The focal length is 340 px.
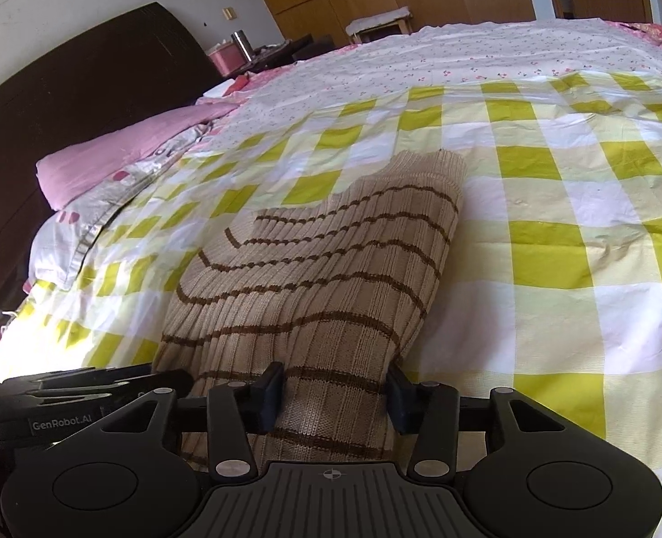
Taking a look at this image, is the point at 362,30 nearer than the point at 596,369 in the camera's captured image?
No

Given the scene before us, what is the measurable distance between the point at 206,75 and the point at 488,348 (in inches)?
64.62

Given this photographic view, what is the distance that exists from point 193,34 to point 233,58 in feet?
1.080

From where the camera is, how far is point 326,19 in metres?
1.841

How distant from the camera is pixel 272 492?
1.91 inches

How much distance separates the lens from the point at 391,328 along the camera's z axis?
0.134m

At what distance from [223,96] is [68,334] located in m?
1.119

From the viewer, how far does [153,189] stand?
680mm

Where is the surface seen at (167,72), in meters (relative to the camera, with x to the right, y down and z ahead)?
(-0.687, -0.841, 1.138)

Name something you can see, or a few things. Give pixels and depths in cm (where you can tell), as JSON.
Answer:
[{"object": "dark headboard", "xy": [61, 110]}, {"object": "sweater", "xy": [324, 264], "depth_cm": 17.8}]

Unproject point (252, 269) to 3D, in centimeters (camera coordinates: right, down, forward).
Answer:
(-4.9, 0.0, 21.1)

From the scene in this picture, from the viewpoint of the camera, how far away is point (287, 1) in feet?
5.862

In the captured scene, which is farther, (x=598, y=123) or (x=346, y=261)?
(x=598, y=123)

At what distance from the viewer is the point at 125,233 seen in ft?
1.790

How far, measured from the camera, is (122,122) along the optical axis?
3.230ft

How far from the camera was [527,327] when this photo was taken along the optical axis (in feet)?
0.547

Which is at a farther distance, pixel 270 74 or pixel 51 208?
pixel 270 74

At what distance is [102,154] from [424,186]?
0.987 metres
